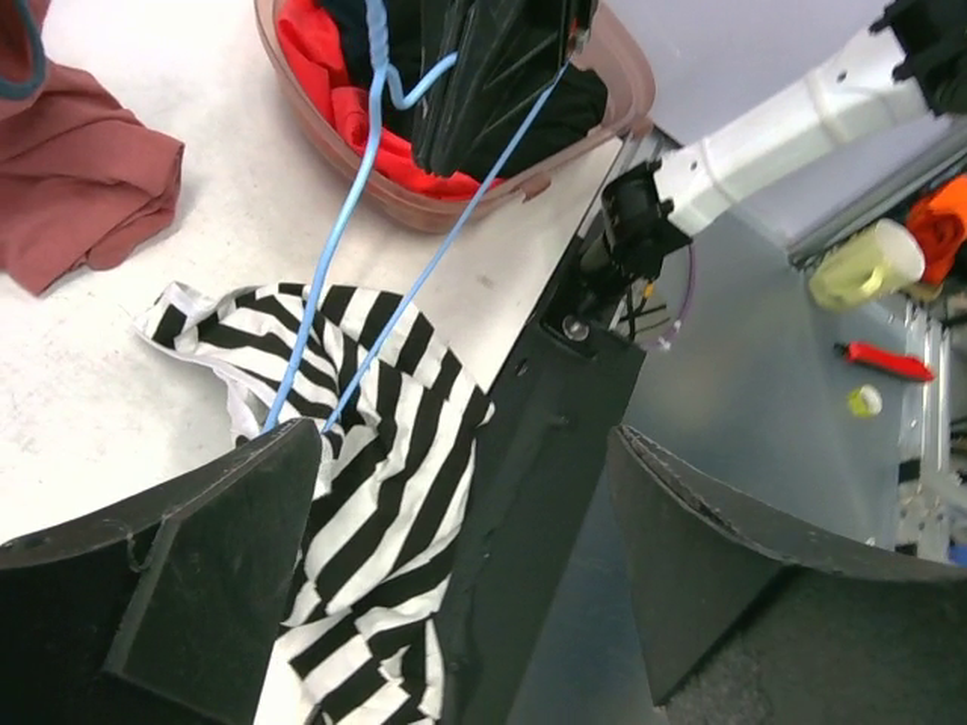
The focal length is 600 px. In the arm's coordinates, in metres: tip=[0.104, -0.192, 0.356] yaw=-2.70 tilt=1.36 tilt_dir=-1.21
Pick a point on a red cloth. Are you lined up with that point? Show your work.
Red cloth: at (88, 180)
Going straight down, the gripper lands at: (306, 575)
Error right in the image ~ -0.201 m
Error up in the image ~ 0.268 m
Image right, in the arm's axes = (cos(yaw), sin(yaw)) = (cos(-2.70), sin(-2.70)) = (-0.904, -0.427)
Image up, in the arm's axes = (-sin(yaw), cos(yaw)) = (0.427, -0.904)
Move = error right * image right + error up * image up = -0.201 * (-0.904, -0.427) + 0.268 * (0.427, -0.904) = (0.296, -0.156) m
Goal = tip + move = (0.104, -0.192) + (0.296, -0.156) = (0.400, -0.348) m
Distance to move = sqrt(0.296**2 + (-0.156)**2) = 0.335 m
Lined up (within 0.02 m)? 0.335 >= 0.02, so no
